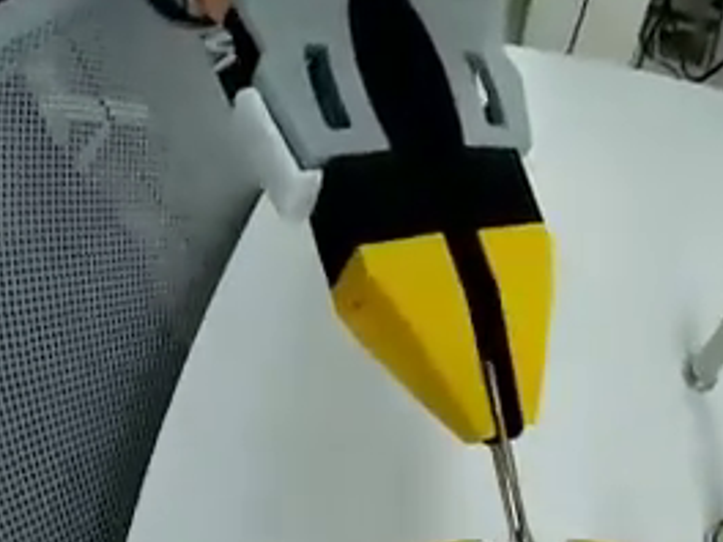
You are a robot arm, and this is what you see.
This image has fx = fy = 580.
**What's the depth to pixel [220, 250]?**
326 millimeters.

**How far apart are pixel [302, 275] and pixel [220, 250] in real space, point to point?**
59 millimeters.

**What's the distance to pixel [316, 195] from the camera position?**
128 millimeters.

